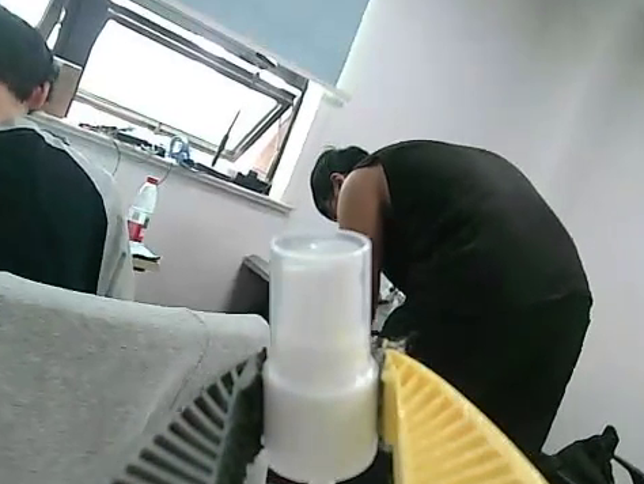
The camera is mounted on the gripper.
farther item, point [233, 8] vs point [643, 381]: point [643, 381]
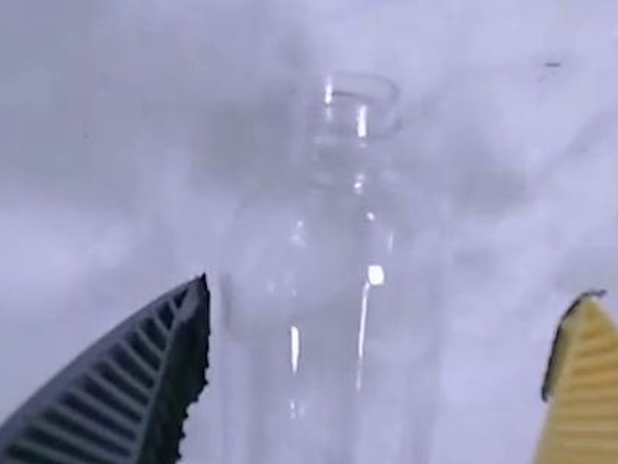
farther item, point [70, 449] vs point [490, 135]: point [490, 135]
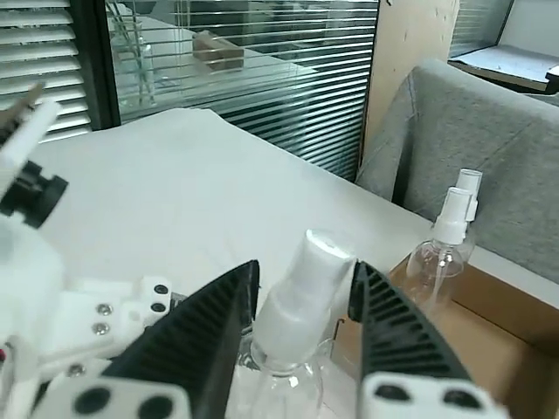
farther item, point [58, 85] vs point [311, 101]: point [311, 101]
